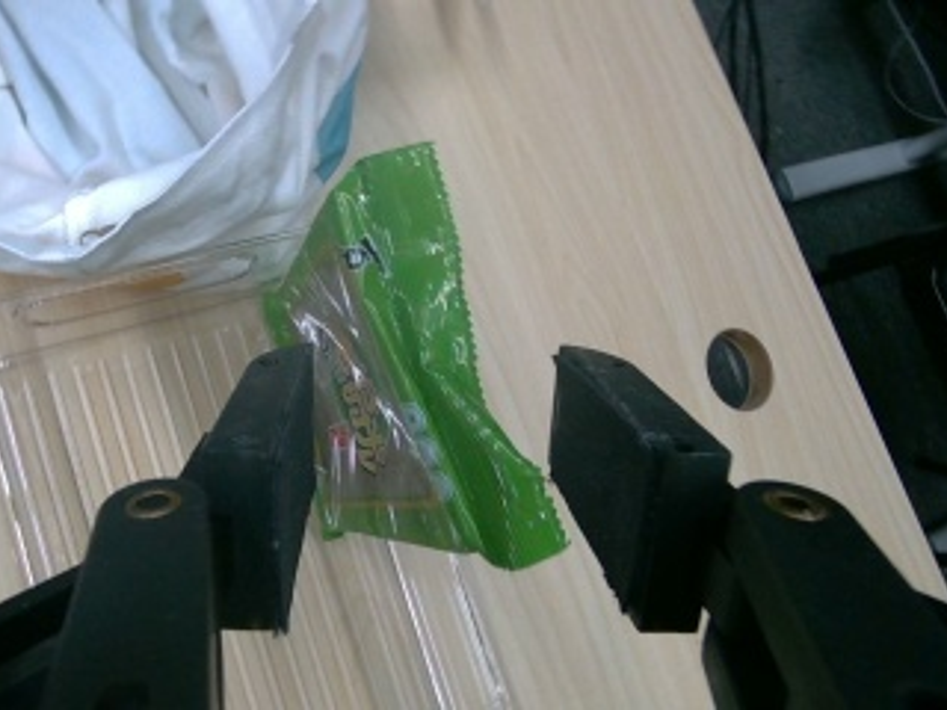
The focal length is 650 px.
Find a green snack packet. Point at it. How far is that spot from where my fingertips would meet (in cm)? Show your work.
Where the fingertips would meet: at (431, 392), depth ≈ 11.2 cm
Green snack packet: at (430, 483), depth ≈ 17.5 cm
Ahead = object depth − fingertip depth = 17.5 − 11.2 = 6.3 cm
Right of the fingertips ≈ 0.5 cm
Down from the fingertips ≈ 2.9 cm
Straight-line distance = √(ahead² + right² + down²) = √(6.3² + 0.5² + 2.9²) = 7.0 cm
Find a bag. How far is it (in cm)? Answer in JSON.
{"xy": [75, 137], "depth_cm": 27.8}
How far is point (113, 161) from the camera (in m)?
0.281
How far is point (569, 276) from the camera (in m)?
0.358
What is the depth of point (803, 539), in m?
0.063
